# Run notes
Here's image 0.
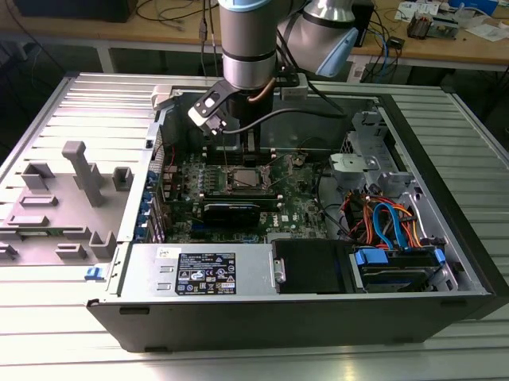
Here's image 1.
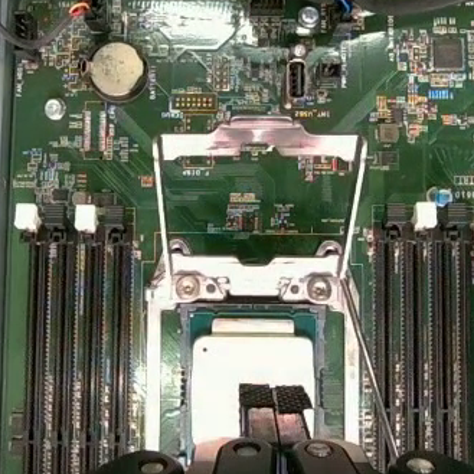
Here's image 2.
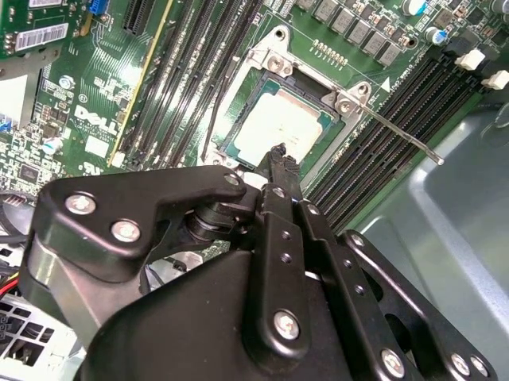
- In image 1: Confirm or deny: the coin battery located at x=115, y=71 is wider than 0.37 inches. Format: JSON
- {"answer": true}
